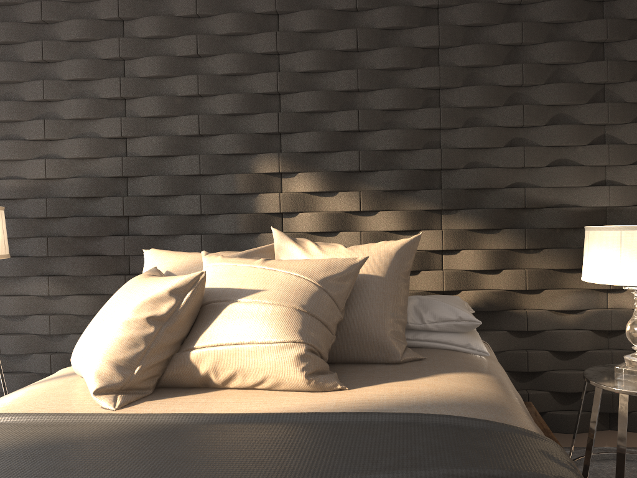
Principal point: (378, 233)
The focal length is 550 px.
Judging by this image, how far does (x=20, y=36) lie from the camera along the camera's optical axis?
2.79m

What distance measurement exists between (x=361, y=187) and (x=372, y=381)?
1.20 metres

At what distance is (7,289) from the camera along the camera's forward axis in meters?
2.83

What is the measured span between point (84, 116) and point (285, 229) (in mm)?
1167

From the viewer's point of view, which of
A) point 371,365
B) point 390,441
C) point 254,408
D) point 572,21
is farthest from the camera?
point 572,21

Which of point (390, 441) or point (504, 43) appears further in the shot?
point (504, 43)

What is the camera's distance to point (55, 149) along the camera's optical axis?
2.82m

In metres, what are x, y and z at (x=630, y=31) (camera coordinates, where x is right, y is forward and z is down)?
(1.21, 2.63, -0.97)

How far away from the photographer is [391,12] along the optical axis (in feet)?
8.75

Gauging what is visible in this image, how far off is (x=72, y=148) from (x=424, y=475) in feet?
8.33

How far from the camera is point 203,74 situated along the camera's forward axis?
2769 mm

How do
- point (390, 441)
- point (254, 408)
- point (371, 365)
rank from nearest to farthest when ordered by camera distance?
point (390, 441)
point (254, 408)
point (371, 365)

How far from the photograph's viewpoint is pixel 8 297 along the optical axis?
279cm

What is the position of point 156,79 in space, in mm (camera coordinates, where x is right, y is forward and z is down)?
(-1126, 2775, -778)

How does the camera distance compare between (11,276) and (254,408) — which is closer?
(254,408)

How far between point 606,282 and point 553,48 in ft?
3.91

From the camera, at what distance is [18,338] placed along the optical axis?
9.17 ft

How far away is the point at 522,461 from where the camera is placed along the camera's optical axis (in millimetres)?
1176

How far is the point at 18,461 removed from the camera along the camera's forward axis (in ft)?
3.82

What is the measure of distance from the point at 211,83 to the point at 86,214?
94 centimetres

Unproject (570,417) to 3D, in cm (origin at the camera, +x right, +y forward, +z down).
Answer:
(92, 264, 89)

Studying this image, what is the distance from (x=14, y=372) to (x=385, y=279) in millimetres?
2135

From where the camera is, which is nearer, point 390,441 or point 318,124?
point 390,441
